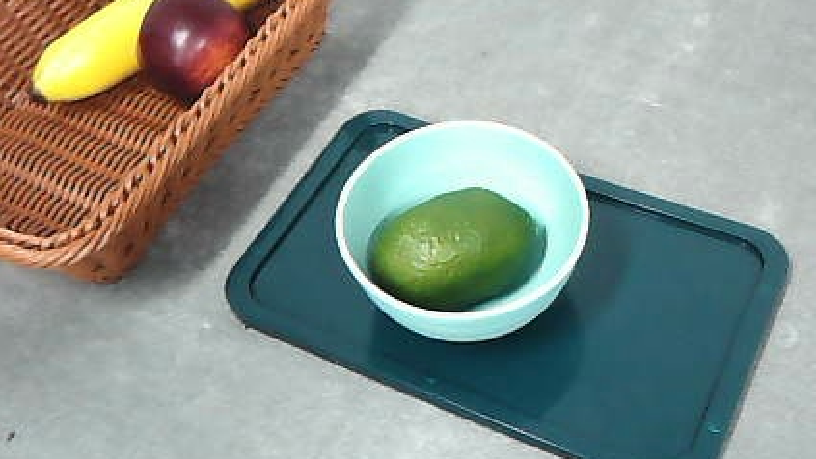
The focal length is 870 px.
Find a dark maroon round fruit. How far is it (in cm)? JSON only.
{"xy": [191, 35], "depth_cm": 48.2}
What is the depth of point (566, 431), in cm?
41.4
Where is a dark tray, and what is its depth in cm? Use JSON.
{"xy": [670, 355], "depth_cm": 43.6}
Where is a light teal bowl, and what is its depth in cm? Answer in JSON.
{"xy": [462, 143], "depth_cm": 44.7}
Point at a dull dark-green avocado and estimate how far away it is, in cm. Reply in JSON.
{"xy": [452, 247], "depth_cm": 41.4}
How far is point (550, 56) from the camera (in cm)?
56.3
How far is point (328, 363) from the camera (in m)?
0.446
